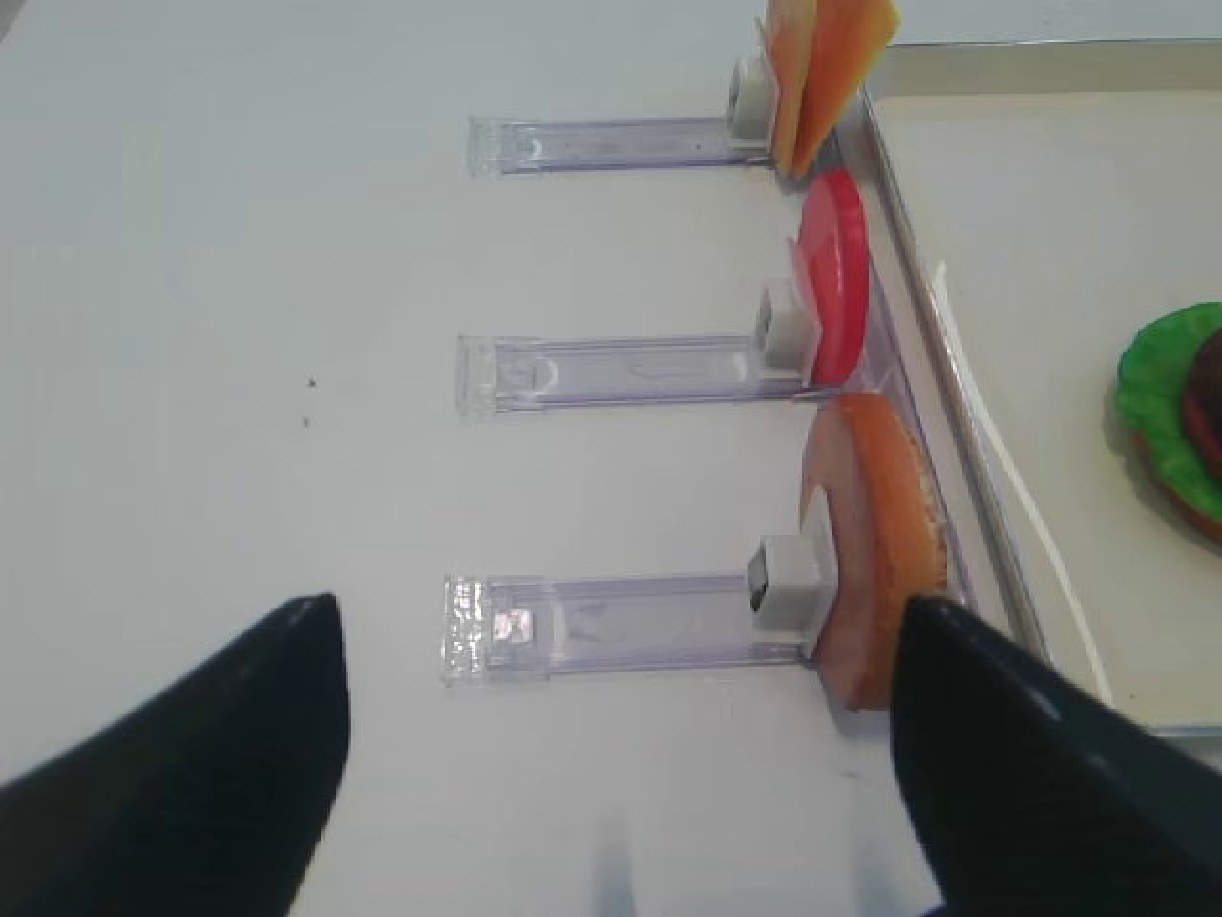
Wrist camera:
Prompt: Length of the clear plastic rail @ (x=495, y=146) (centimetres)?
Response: Approximately 14.2 cm

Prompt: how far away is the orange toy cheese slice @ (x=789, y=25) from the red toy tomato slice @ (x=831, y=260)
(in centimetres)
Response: Approximately 13.9 cm

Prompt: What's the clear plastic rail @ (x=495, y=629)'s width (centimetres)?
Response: Approximately 3.3 cm

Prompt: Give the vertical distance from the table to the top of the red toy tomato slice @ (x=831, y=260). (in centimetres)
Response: Approximately 7.9 cm

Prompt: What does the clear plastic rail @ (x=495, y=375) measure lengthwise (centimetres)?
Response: Approximately 14.3 cm

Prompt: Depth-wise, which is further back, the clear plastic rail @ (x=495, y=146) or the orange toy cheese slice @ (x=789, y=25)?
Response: The clear plastic rail

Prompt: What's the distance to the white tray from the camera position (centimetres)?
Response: Approximately 45.8 cm

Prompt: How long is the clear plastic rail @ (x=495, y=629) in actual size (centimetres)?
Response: Approximately 10.9 cm

